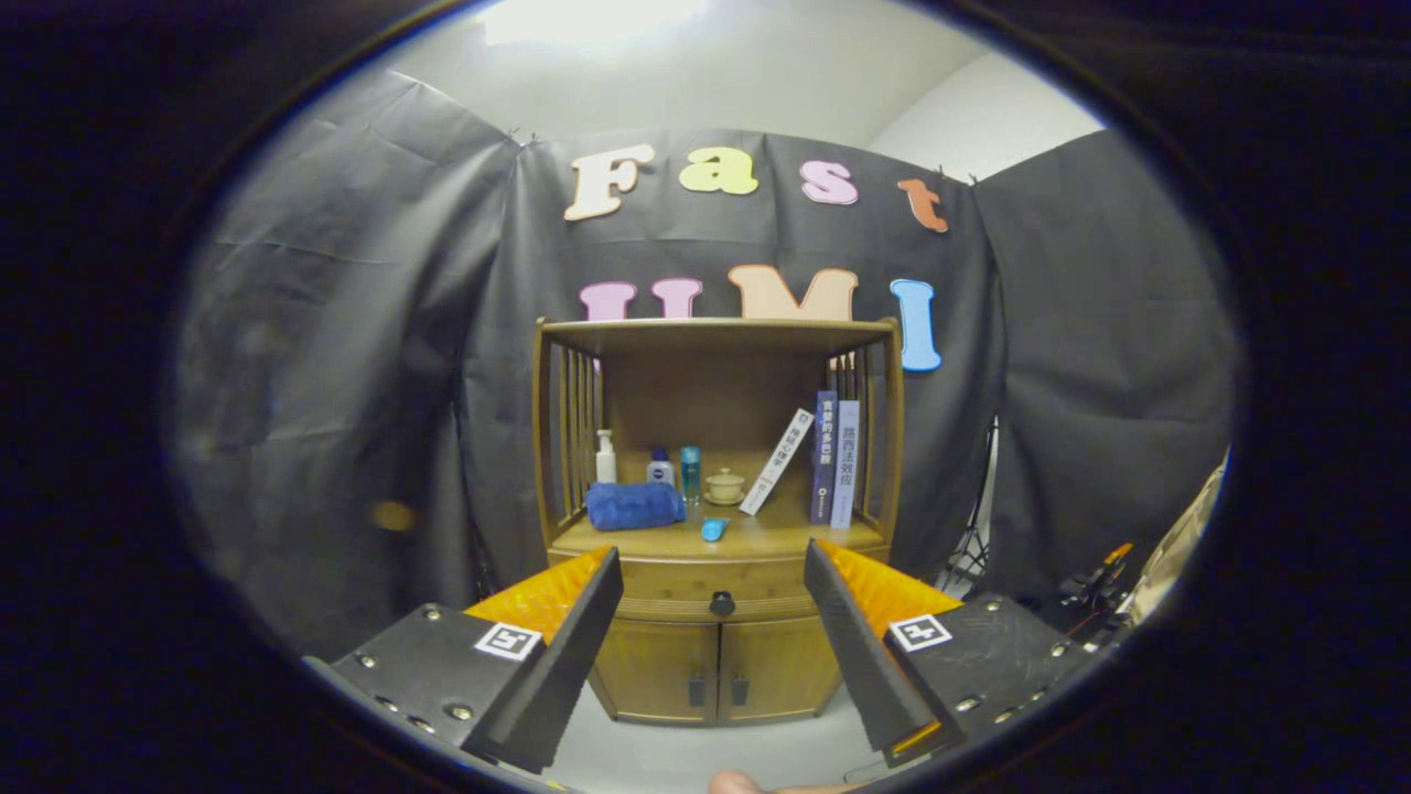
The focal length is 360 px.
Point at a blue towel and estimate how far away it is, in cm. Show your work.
Position in the image: (629, 505)
Edges: (586, 506), (684, 506)
Size in the image = 684 - 586 = 98 px
Actual size: about 17.5 cm
Depth = focal length * actual size / size in the image = 360 * 17.5 / 98 = 64.3 cm
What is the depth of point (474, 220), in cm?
71.4
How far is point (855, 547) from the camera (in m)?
0.509
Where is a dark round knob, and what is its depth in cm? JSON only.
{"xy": [722, 604], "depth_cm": 45.4}
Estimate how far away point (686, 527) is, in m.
0.626
